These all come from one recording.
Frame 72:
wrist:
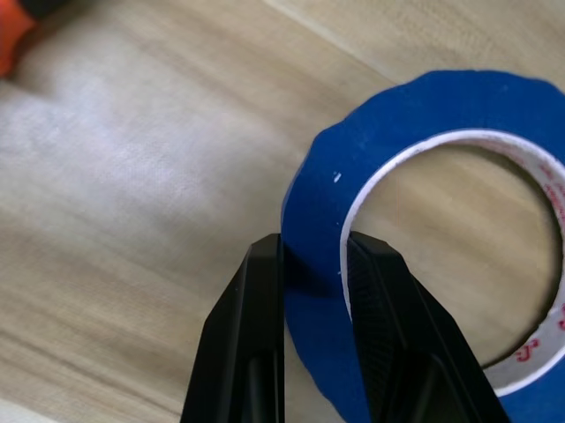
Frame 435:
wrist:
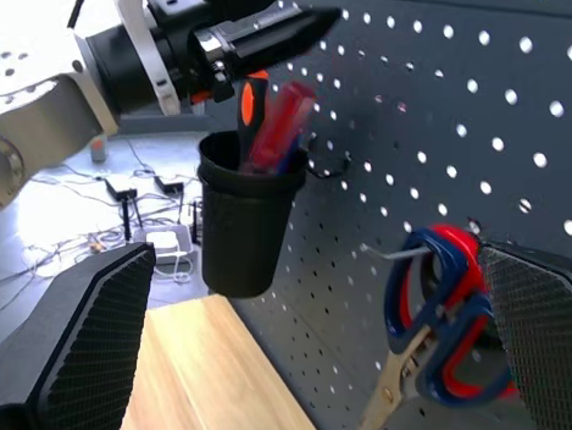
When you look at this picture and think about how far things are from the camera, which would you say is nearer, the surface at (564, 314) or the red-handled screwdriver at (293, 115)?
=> The surface at (564, 314)
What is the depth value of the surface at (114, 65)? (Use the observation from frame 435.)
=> 24.5 cm
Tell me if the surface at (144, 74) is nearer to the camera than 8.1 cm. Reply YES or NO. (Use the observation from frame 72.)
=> NO
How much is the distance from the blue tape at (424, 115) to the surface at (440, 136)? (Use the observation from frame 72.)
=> 0.8 cm
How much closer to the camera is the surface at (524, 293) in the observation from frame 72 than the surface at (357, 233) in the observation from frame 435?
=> 22.6 cm
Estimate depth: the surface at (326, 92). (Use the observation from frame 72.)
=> 10.8 cm
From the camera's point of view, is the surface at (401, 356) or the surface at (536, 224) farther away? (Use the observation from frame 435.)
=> The surface at (401, 356)
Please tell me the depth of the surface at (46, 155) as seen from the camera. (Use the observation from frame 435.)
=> 24.1 cm
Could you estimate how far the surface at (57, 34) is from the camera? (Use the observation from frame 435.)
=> 24.7 cm
